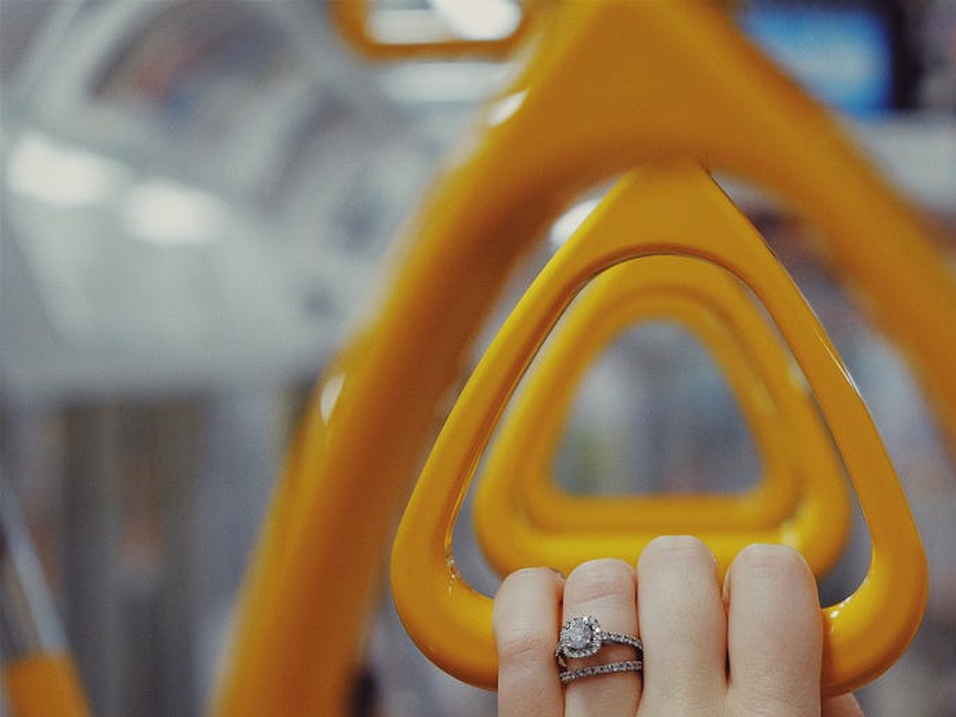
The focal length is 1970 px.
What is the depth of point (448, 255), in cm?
43.6
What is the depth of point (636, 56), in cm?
42.4
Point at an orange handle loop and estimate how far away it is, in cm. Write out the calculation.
Location: (515, 348)
Edges: (437, 437), (881, 441)
Apparent size = √((881 - 437)² + (441 - 437)²) = 444 px
Physical size ≈ 10.1 cm
Distance from the camera = focal length · physical size / apparent size = 1970 · 10.1 / 444 = 44.8 cm
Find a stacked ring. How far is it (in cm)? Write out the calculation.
Location: (589, 645)
Edges: (557, 642), (638, 652)
Apparent size = √((638 - 557)² + (652 - 642)²) = 82 px
Physical size ≈ 1.9 cm
Distance from the camera = focal length · physical size / apparent size = 1970 · 1.9 / 82 = 45.6 cm
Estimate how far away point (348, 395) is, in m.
0.437
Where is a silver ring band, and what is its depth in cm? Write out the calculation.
Location: (597, 670)
Edges: (557, 677), (640, 663)
Apparent size = √((640 - 557)² + (677 - 663)²) = 84 px
Physical size ≈ 1.9 cm
Distance from the camera = focal length · physical size / apparent size = 1970 · 1.9 / 84 = 44.6 cm
